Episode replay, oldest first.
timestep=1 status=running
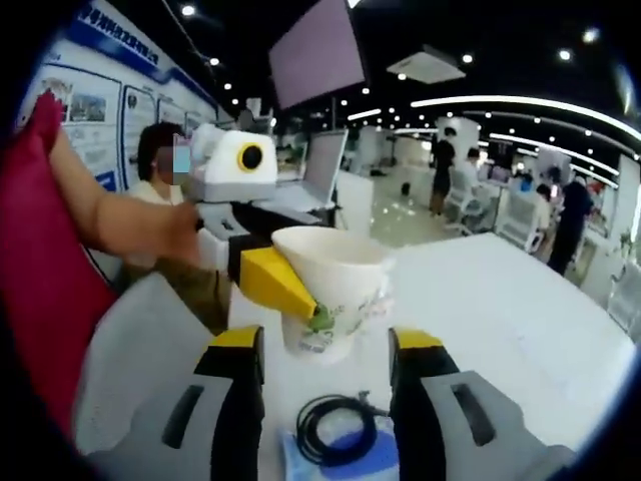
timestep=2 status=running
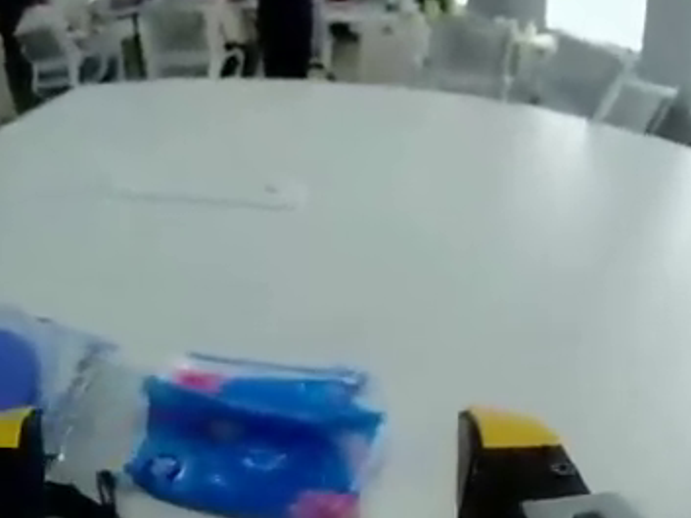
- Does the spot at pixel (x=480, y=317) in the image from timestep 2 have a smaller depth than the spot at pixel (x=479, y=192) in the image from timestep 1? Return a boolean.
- True
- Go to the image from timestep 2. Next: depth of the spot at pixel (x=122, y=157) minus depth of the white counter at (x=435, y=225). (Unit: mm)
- 100mm
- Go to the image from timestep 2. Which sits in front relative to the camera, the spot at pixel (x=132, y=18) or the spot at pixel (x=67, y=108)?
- The spot at pixel (x=67, y=108)
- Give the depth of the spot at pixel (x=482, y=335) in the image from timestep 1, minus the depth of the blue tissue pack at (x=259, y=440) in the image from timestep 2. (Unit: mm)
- 122mm
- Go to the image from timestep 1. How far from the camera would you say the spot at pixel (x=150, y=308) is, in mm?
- 204mm
